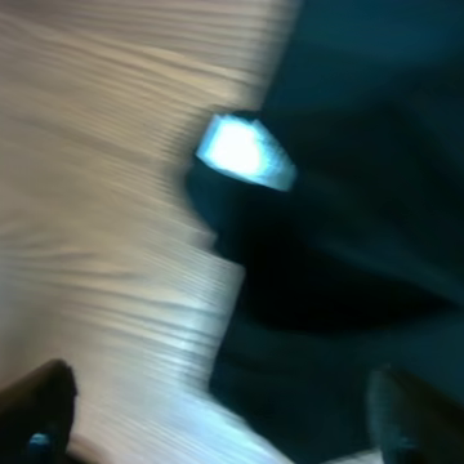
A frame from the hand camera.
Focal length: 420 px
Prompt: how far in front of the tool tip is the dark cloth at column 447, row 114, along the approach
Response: about 0.164 meters

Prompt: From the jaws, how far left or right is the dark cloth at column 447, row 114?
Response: right: 0.124 meters

